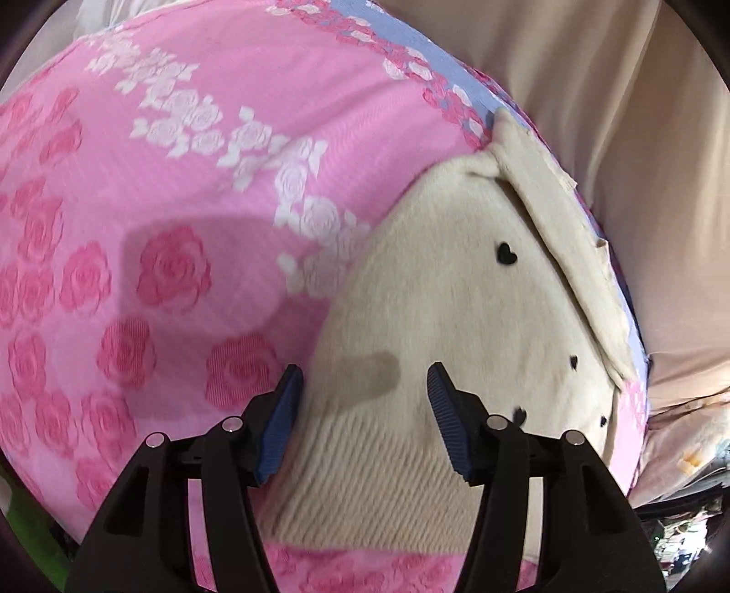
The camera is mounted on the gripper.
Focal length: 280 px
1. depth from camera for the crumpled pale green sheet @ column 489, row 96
This image doesn't seem to have a crumpled pale green sheet in it.
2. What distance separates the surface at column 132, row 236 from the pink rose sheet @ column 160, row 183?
1.3 in
